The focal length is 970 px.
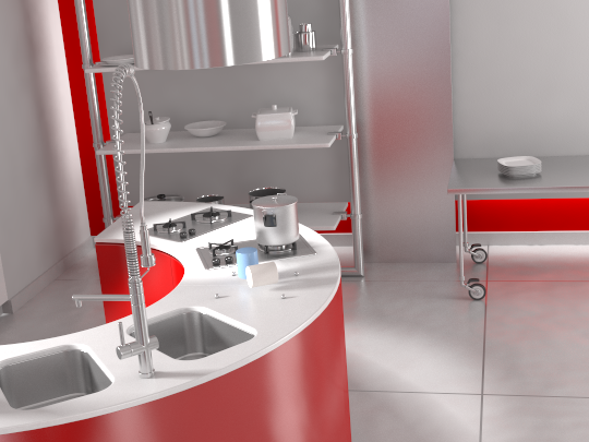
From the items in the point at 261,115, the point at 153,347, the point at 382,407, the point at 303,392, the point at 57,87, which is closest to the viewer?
the point at 153,347

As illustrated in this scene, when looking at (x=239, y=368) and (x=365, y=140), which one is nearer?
(x=239, y=368)

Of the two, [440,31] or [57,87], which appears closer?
[440,31]

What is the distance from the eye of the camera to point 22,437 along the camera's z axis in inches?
105

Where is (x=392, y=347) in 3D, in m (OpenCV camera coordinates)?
(0.51, 0.66, 5.09)

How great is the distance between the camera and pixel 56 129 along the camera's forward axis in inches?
261

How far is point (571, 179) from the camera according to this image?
17.8 ft

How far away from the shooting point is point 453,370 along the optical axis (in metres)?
4.78

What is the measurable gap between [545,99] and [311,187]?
1.57m

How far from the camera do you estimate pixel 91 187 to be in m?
7.04

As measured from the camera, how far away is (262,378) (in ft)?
9.97

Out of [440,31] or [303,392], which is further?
[440,31]

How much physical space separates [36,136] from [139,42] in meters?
2.77

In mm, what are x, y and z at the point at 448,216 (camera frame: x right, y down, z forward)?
(980, -27, 6193)

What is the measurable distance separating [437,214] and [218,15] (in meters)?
2.93

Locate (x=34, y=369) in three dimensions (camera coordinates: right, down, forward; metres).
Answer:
(-0.85, 0.49, 3.14)

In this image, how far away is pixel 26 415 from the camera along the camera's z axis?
2702 millimetres

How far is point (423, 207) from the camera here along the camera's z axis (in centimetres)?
621

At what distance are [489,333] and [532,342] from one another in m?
0.24

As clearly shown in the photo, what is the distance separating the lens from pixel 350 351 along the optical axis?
5.07m

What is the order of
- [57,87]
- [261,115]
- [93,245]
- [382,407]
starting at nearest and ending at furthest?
[382,407]
[261,115]
[57,87]
[93,245]

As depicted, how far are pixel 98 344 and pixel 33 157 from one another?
11.2 feet

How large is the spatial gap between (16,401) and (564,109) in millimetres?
3986
